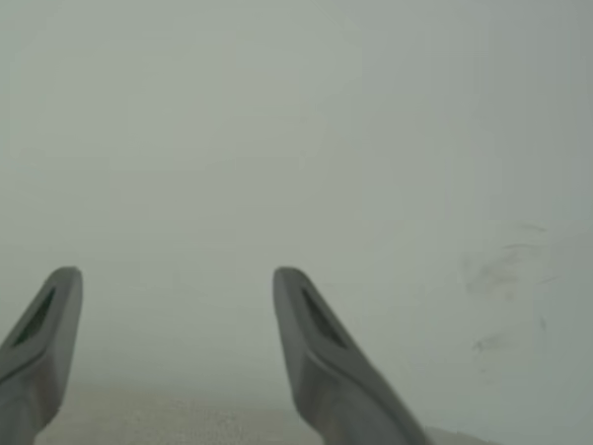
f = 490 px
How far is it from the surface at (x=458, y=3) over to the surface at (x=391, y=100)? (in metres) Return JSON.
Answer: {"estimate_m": 0.106}
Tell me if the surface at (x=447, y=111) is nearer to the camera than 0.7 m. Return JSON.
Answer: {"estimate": true}
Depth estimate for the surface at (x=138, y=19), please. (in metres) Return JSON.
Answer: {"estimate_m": 0.493}
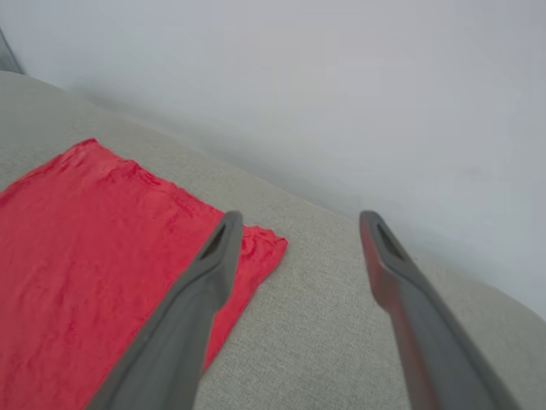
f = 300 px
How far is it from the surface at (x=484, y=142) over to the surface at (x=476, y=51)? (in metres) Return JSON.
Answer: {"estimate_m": 0.127}
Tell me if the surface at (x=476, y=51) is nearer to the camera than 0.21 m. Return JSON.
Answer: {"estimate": false}
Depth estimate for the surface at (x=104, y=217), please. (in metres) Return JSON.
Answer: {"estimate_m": 0.366}
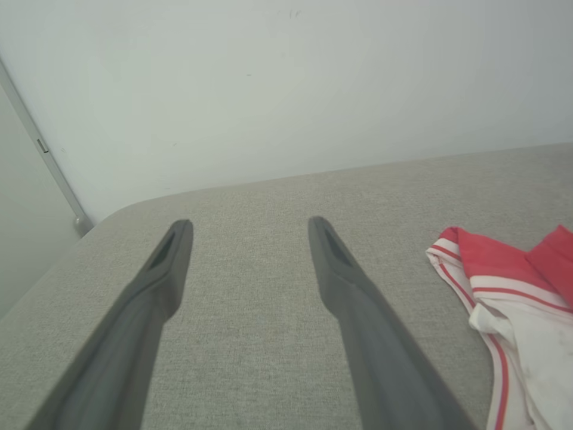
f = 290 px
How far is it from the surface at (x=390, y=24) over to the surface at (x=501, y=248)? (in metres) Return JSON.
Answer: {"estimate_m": 0.485}
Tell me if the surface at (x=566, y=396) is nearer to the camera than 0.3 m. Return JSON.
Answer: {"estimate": true}
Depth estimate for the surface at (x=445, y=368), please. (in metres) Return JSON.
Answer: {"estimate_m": 0.201}
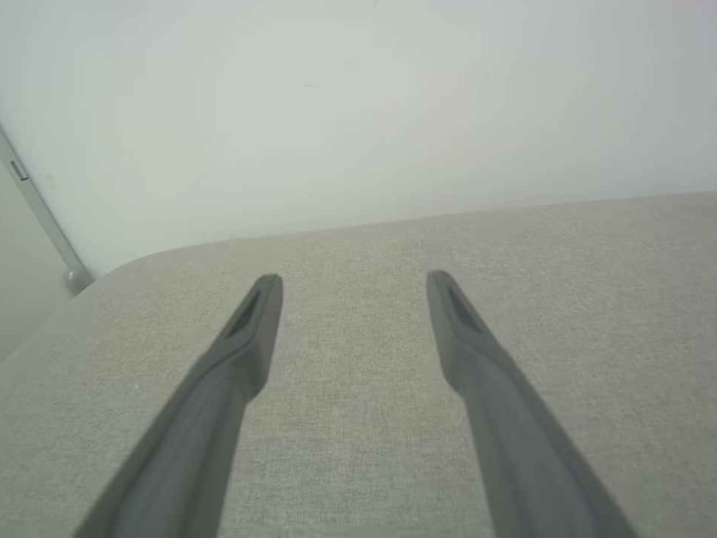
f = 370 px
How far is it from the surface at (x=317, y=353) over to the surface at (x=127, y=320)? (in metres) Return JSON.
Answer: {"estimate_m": 0.214}
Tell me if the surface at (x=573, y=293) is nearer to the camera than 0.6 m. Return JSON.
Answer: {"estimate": true}
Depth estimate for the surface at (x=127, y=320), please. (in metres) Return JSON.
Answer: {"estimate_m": 0.361}
